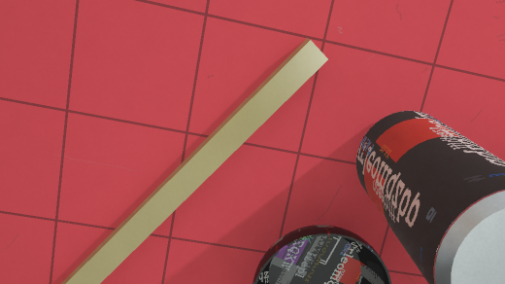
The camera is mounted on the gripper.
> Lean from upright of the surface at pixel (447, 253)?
45°
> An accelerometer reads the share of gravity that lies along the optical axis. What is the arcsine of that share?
76°
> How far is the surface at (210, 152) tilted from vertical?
90°
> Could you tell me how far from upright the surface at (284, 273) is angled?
90°
